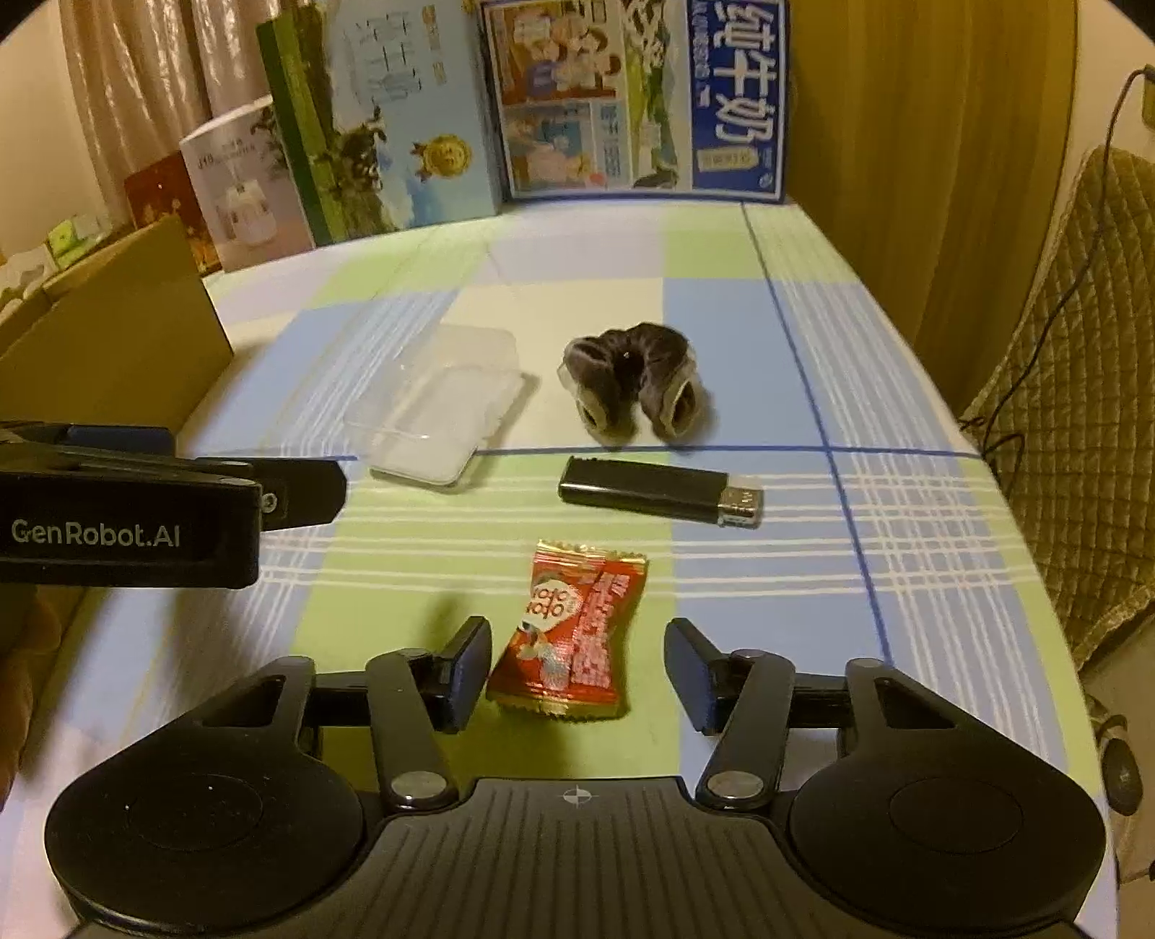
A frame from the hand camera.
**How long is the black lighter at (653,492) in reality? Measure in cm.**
8.4

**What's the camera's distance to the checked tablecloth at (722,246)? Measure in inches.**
15.3

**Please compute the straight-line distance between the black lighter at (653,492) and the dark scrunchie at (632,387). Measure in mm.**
51

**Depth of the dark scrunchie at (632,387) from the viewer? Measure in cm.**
23.7

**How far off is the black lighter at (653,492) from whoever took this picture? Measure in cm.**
21.7

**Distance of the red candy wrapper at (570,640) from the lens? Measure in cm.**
16.6

